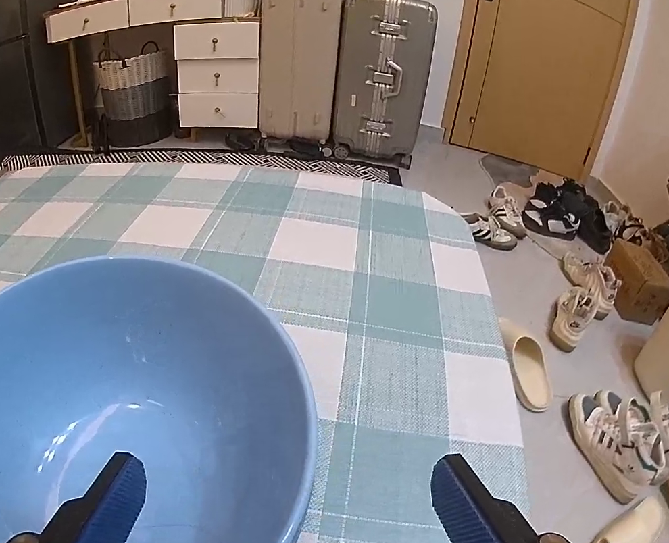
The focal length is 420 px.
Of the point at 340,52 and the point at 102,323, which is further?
the point at 340,52

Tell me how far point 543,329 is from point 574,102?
5.980ft

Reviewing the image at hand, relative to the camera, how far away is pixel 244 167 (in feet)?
1.88

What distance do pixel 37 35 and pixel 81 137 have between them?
722mm

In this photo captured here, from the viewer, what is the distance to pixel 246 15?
158.3 centimetres

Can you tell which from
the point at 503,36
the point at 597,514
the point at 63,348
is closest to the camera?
the point at 63,348

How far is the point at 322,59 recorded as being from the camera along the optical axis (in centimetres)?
167.7

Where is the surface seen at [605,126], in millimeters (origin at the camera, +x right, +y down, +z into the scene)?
(1761, -1026, 2167)

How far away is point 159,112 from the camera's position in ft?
6.35

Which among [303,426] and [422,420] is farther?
[422,420]

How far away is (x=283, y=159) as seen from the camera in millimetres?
1871

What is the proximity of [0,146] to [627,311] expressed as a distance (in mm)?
3245

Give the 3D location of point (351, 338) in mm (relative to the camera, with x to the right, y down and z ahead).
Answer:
(14, 54, 336)

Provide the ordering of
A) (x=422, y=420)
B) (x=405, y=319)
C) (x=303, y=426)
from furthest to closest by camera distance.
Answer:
(x=405, y=319), (x=422, y=420), (x=303, y=426)

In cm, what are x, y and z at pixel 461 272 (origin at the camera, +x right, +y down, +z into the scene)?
(13.6, -0.2, 43.3)

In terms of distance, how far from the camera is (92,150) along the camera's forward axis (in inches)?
75.29

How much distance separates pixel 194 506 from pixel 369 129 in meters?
1.86

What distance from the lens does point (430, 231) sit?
492 millimetres

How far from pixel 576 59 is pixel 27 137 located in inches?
126.69

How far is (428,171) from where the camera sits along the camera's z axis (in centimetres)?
202.0

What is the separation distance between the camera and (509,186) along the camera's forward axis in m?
2.07

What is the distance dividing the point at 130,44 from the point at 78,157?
806mm

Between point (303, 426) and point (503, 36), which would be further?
point (503, 36)
